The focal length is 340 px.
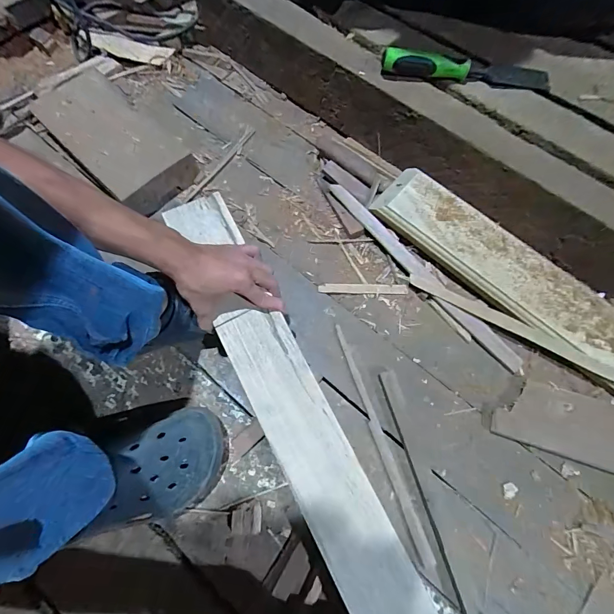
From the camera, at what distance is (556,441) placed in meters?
0.457

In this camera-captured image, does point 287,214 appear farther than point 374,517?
Yes

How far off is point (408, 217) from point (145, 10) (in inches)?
28.99

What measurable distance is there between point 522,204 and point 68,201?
565 mm

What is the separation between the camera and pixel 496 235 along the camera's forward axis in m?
0.522

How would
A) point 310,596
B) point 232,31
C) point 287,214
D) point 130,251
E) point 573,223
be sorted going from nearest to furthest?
point 130,251, point 310,596, point 573,223, point 287,214, point 232,31

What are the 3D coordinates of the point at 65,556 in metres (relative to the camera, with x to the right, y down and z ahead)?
(-0.299, 0.309, 0.423)

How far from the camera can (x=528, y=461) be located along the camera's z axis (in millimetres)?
456

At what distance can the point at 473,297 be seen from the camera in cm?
51.9

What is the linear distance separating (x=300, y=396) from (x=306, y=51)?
21.77 inches

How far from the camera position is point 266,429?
1.334ft

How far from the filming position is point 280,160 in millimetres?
630

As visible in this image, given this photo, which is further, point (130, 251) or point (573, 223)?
point (573, 223)

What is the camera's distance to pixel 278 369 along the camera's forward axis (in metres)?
0.426

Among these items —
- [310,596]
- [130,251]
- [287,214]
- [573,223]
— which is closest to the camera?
[130,251]

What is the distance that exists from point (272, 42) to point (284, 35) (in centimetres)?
4.2

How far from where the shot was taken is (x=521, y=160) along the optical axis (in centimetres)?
48.5

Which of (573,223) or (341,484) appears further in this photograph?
(573,223)

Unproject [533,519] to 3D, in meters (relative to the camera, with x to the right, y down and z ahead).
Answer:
(0.291, 0.273, 0.438)

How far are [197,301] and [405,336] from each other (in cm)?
30.9

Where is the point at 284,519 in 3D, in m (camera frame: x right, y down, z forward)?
(-0.030, 0.274, 0.442)

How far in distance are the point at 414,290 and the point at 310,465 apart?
30.2 cm

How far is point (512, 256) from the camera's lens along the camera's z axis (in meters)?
0.513
